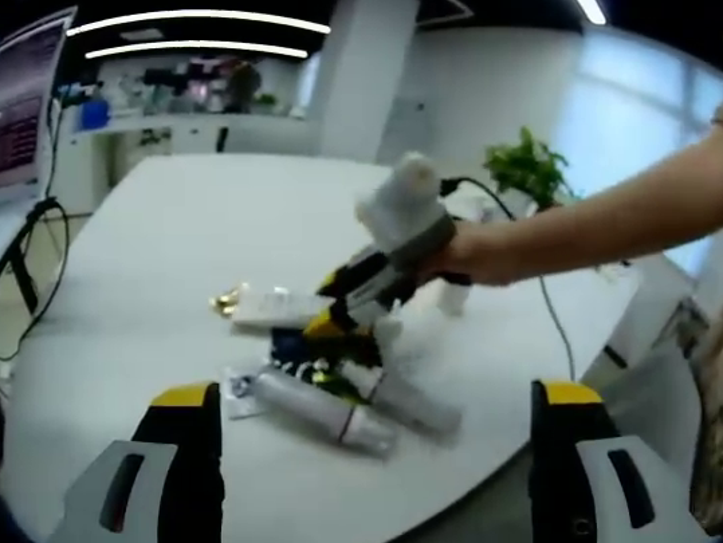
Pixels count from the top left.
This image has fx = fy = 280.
Q: Which sits further from the lens, the spot at 435,89 or the spot at 344,81?
A: spot at 435,89
Q: How far back from the lens is the spot at 278,345, in cm?
A: 27
Q: Which one is less deep in the scene, the spot at 162,149 or the spot at 490,109?
A: spot at 490,109
